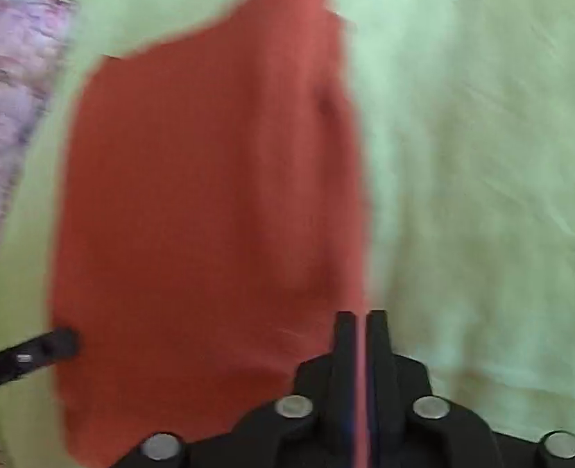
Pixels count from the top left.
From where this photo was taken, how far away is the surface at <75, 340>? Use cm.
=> 23.8 cm
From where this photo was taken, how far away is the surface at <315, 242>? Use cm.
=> 15.3 cm
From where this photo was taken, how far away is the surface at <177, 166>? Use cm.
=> 20.4 cm
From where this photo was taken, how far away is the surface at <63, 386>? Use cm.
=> 24.6 cm
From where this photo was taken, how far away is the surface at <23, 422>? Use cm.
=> 36.7 cm
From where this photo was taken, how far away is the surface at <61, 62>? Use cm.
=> 56.8 cm
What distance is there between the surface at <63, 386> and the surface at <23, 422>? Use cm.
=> 21.2 cm
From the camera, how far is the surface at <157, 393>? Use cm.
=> 18.7 cm
